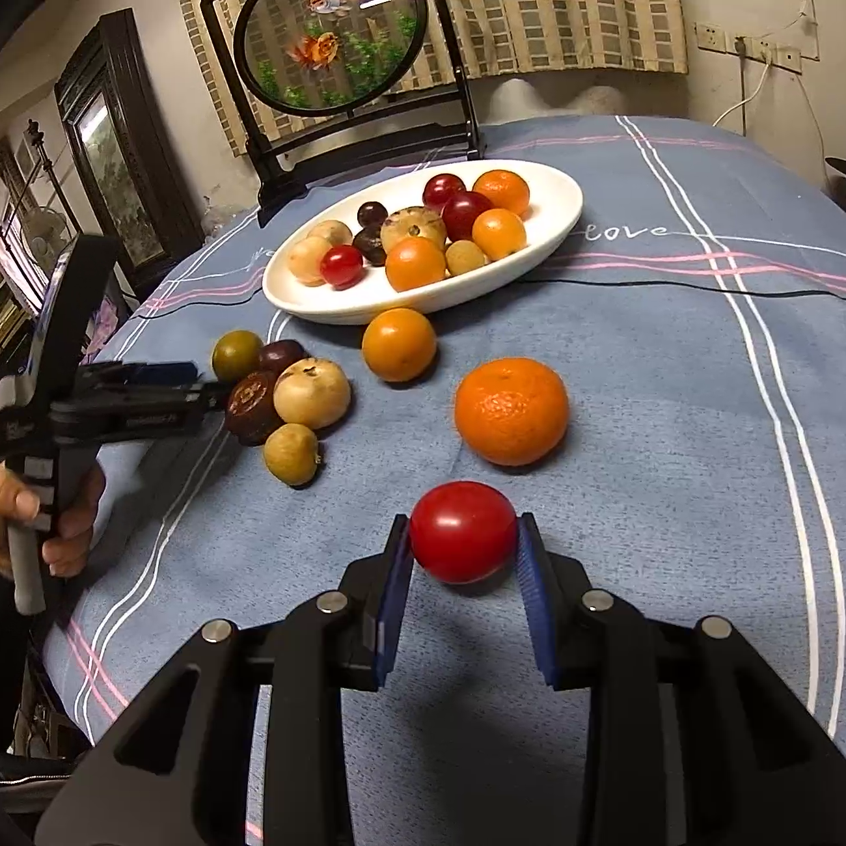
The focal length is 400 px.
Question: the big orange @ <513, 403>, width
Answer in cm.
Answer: approximately 4.3cm

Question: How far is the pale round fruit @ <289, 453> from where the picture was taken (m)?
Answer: approximately 0.166m

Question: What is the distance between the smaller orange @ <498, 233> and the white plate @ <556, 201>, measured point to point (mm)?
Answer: approximately 84mm

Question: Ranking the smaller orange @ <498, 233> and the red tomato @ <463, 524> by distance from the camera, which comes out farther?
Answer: the smaller orange

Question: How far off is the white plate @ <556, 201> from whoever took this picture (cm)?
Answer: approximately 27.0cm

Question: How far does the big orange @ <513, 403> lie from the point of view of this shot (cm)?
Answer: approximately 14.1cm

